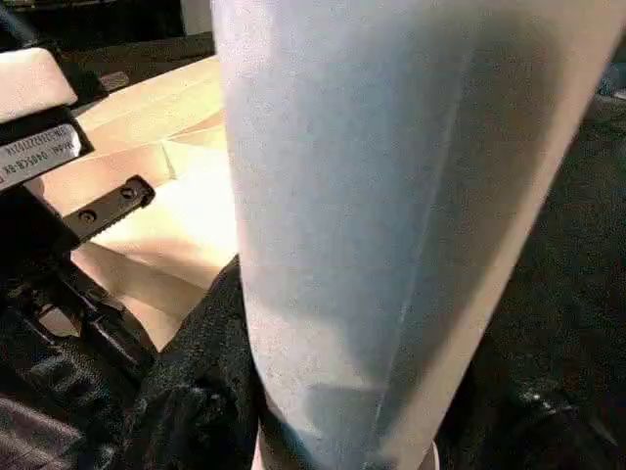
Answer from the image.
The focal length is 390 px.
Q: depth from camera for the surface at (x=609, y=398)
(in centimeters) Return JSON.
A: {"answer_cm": 18.5}
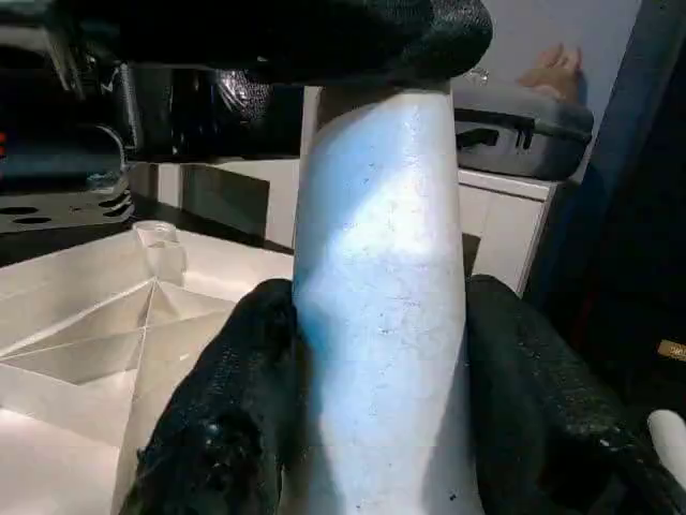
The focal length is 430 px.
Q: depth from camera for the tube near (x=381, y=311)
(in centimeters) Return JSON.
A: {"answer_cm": 8.9}
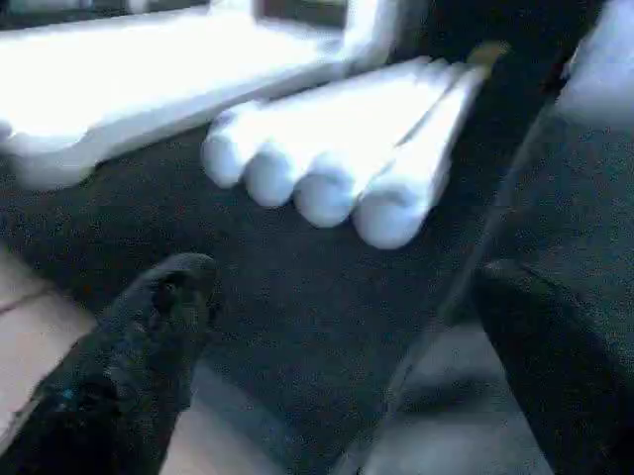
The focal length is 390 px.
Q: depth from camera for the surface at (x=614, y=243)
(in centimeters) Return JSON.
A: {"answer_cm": 29.8}
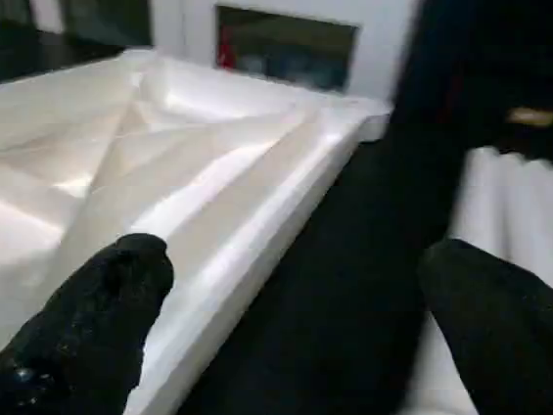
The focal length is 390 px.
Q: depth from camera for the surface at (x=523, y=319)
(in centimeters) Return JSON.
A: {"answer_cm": 6.9}
